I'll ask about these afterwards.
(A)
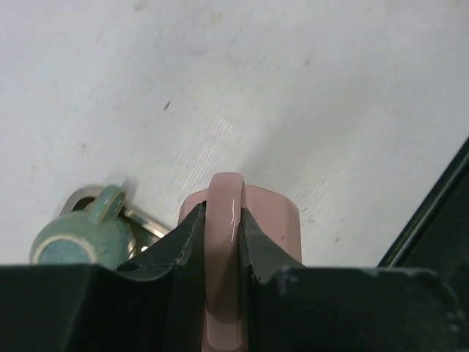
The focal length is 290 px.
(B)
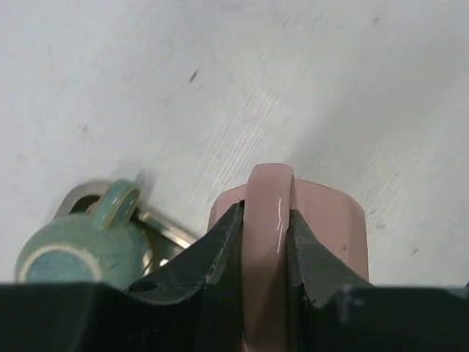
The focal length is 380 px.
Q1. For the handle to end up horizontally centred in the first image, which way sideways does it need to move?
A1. Right.

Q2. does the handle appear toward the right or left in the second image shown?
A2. Left.

